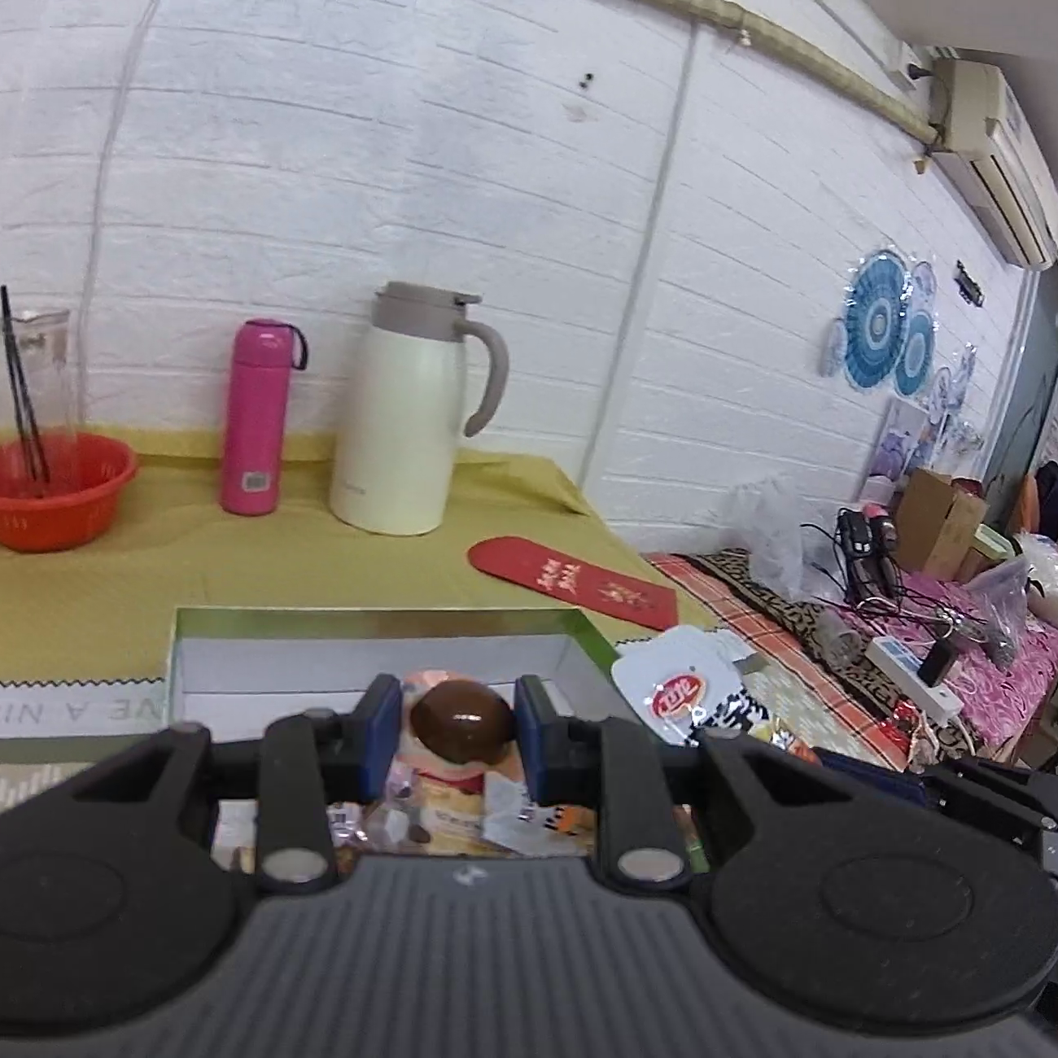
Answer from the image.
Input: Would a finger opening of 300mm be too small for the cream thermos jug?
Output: No.
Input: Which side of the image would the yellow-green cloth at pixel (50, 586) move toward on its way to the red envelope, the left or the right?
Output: right
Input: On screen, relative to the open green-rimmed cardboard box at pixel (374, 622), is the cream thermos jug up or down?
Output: up
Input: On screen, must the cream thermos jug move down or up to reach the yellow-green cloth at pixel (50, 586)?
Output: down
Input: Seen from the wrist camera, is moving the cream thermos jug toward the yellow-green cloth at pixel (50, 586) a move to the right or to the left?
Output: left
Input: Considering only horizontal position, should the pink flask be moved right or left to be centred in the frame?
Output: right
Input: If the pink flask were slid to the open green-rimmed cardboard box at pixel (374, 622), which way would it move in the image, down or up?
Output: down
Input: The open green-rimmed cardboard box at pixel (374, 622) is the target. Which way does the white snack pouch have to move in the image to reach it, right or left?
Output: left
